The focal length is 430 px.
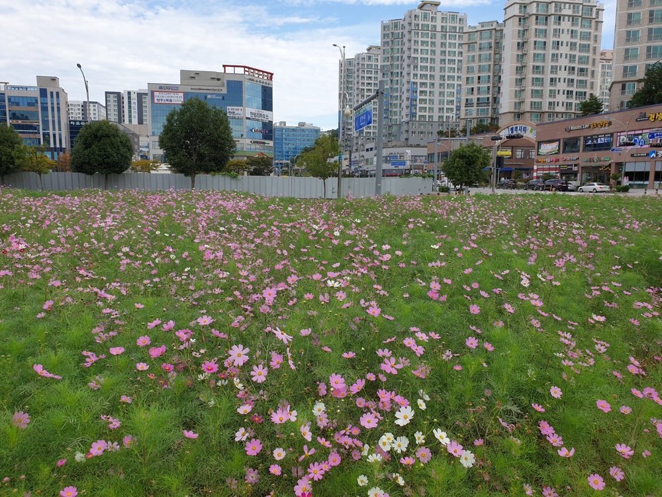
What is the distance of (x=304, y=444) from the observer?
2545 mm

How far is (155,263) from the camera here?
611 cm

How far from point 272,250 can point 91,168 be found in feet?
97.1

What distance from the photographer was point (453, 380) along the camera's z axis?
3125 millimetres

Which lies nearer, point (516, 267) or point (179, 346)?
point (179, 346)

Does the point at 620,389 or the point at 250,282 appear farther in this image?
the point at 250,282

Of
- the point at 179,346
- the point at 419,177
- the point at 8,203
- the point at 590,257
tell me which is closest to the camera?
the point at 179,346

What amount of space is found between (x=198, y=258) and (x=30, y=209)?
20.2 feet

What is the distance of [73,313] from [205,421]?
2146 mm

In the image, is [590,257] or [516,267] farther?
[590,257]

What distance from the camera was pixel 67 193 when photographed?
1633 centimetres

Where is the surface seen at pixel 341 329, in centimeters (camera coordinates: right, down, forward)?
(9, 68, 366)

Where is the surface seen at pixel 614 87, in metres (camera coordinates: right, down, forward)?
(44.49, -25.28, 67.50)

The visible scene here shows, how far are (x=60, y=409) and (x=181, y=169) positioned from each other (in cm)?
3315

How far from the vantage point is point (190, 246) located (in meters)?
6.86

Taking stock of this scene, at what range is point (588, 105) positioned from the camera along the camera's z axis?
68.2 metres

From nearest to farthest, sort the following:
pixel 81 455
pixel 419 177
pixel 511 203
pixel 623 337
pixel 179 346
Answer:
pixel 81 455, pixel 179 346, pixel 623 337, pixel 511 203, pixel 419 177

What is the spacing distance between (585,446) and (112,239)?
7129 millimetres

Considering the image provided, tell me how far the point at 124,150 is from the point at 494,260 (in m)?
32.0

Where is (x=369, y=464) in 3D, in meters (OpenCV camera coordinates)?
(0.21, 1.22, 2.43)

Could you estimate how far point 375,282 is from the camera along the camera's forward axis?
5.31 metres

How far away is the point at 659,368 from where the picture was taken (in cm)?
387

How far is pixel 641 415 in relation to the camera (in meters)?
3.01
